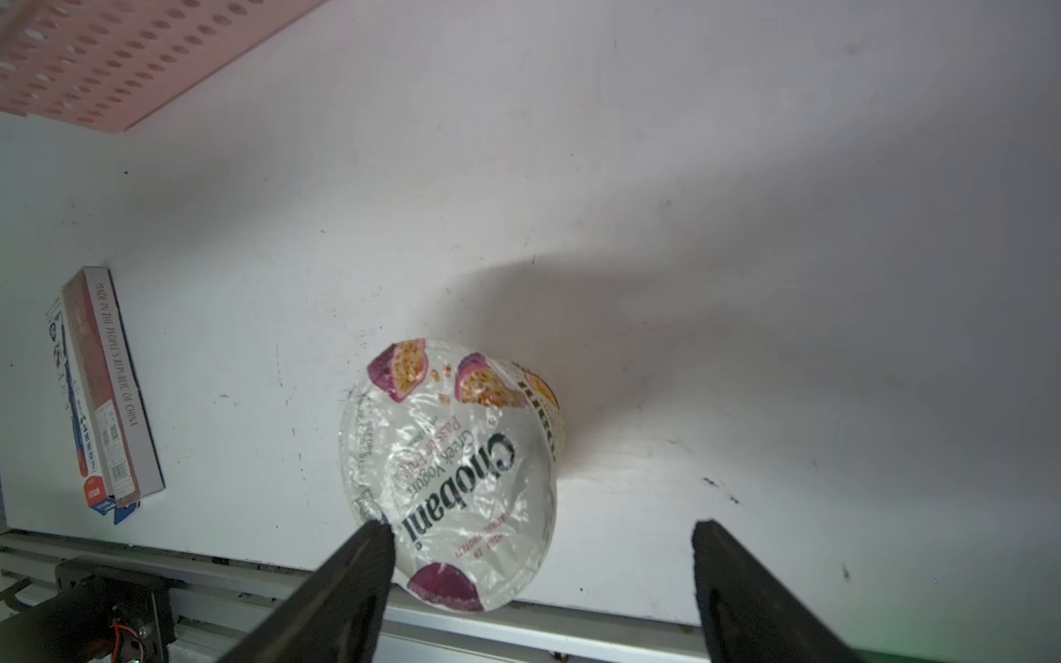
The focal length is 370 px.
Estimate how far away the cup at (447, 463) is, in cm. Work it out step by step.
Actual span ≈ 9.2 cm
Endpoints: (437, 606), (457, 346)
Span in pixels = √((457 - 437)² + (606 - 346)²) = 261 px
Distance = focal length · actual span / span in pixels = 370 · 9.2 / 261 = 13.0 cm
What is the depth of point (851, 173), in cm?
13.1
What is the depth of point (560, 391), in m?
0.176
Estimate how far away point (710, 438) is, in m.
0.154
